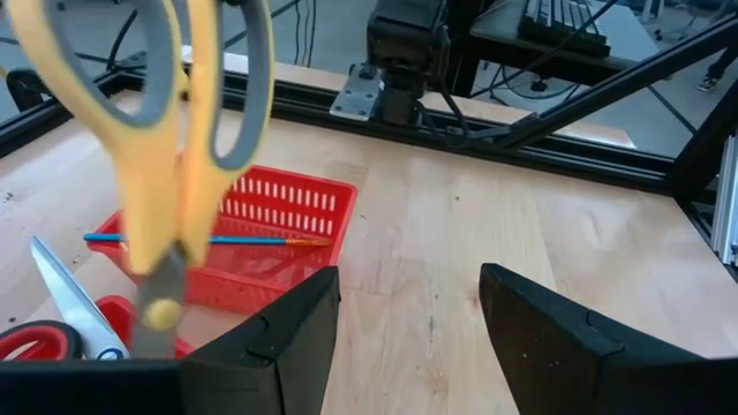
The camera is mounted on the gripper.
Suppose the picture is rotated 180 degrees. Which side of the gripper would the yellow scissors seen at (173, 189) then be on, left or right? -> right
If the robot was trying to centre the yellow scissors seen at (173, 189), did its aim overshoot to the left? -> no
